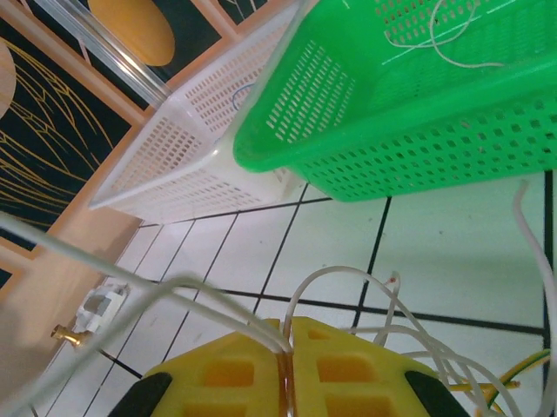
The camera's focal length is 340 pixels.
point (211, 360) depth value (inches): 3
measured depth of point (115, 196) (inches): 16
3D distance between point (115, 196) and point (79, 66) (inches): 16
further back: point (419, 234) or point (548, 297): point (419, 234)
